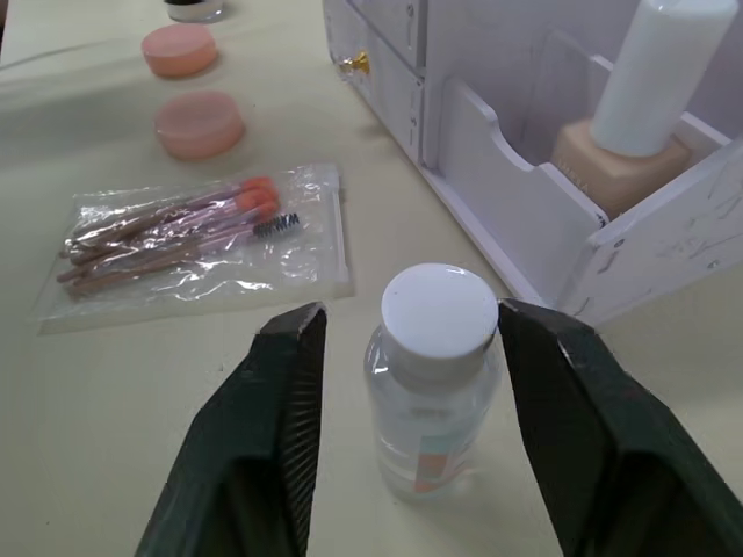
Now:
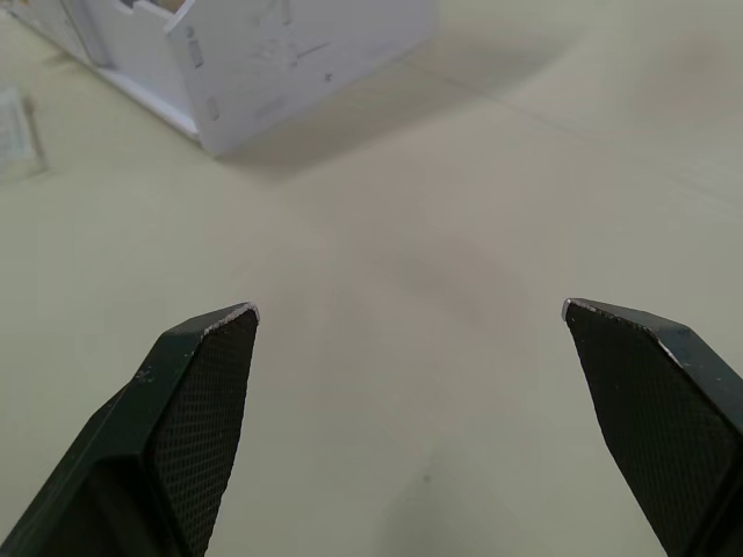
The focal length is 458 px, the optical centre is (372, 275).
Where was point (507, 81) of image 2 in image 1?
out of view
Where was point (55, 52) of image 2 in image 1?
[371, 122]
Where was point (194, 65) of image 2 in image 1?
[598, 270]
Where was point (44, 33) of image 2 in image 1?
[368, 102]
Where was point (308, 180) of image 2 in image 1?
hidden
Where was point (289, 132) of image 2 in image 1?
[645, 329]
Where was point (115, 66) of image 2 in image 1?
[443, 174]
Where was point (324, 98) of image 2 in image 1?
[692, 282]
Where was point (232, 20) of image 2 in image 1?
[670, 226]
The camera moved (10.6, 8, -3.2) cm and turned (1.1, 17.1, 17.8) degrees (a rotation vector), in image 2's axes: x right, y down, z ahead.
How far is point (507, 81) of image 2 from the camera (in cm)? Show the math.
Same point in image 1: out of view, so can't triangulate
Depth ≈ 28.5 cm
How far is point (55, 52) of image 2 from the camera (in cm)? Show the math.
Same point in image 1: (371, 122)
Lens distortion: small
Corrected for the turn = (371, 122) rotated by (-1.1, -17.1, -17.8) degrees = (183, 152)
Disparity in x = 183 - 55 = 128 px
Pixels from centre = 183 - 372 = -189 px
Depth = (focal length · move right - pixels from centre · move ahead) / disparity = (458 · 10.6 - (-189) · (-3.2)) / 128 = (4854.8 - 604.8) / 128 = 4250 / 128 = 33.2 cm
